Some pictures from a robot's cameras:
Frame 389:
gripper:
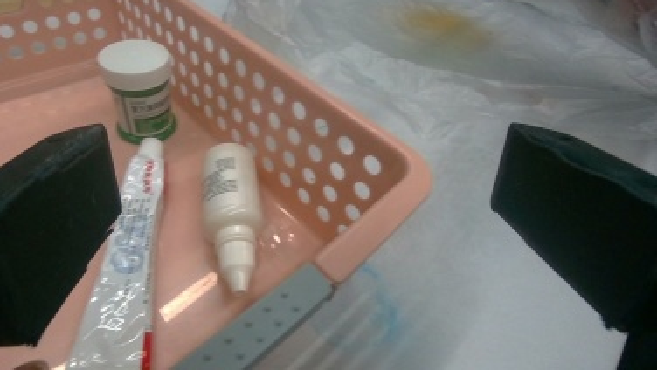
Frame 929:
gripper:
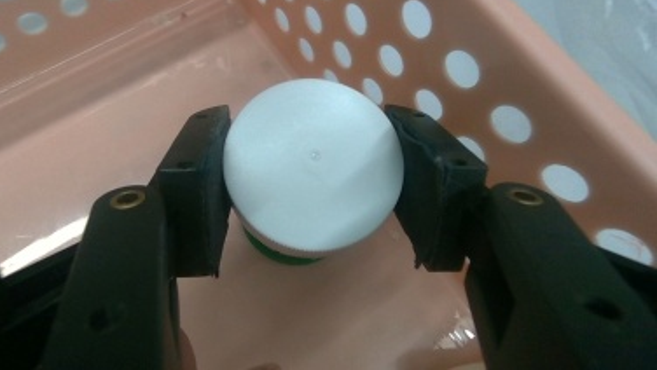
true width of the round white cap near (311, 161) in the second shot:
3.8cm.
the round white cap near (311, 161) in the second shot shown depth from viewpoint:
7.7cm.
